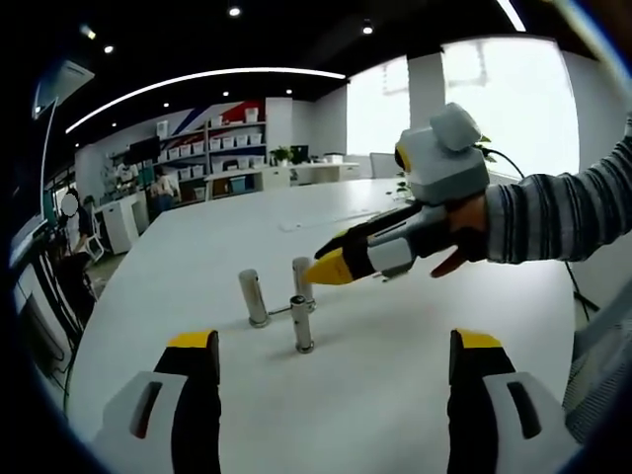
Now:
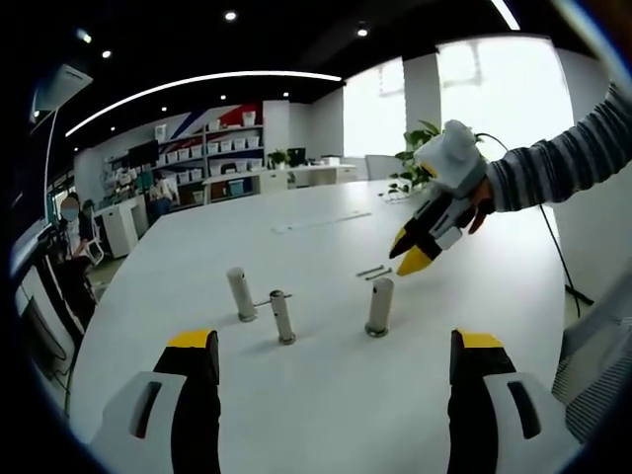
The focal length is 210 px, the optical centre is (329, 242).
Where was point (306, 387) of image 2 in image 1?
[330, 400]
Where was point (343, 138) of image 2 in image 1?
[346, 136]
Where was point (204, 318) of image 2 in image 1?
[210, 321]
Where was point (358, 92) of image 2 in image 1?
[362, 90]
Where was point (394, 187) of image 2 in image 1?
[402, 185]
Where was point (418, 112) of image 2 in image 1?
[422, 110]
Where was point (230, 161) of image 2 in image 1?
[232, 158]
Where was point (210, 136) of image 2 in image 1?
[213, 133]
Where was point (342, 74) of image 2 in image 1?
[345, 72]
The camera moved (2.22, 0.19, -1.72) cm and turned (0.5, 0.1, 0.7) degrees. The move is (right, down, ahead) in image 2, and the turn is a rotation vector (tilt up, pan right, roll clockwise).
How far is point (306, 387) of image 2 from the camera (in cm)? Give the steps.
Same point in image 1: (330, 400)
Lens distortion: too large to triangulate
Depth ≈ 15.1 cm
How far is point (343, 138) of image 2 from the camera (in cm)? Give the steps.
Same point in image 1: (346, 136)
Lens distortion: too large to triangulate
Depth ≈ 430.9 cm
